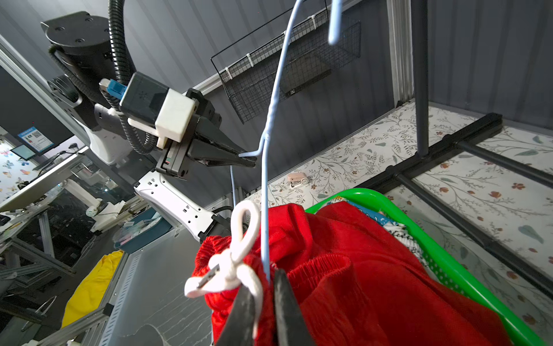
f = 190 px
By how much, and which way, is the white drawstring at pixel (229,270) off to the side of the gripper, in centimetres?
left 1.7 cm

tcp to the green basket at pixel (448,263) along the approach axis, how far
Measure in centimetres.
11.9 cm

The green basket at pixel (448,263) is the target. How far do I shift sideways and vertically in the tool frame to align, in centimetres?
right 24.1 cm and down 13.3 cm

